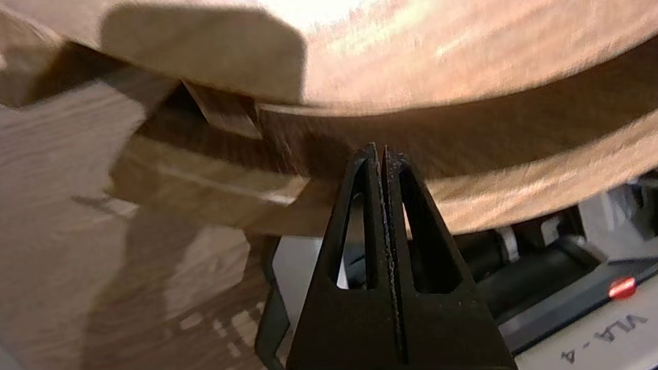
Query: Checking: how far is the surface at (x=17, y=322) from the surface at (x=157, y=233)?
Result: Approximately 30.6 cm.
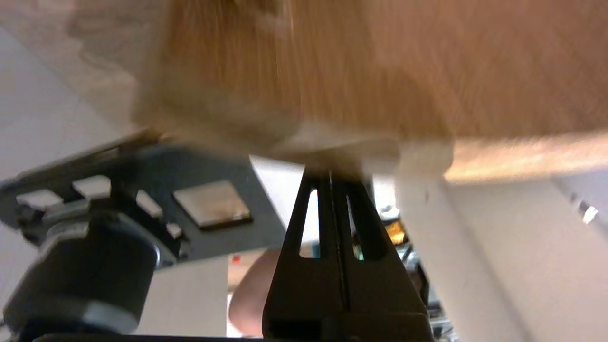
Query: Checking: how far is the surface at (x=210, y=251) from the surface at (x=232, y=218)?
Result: Approximately 5.2 cm.
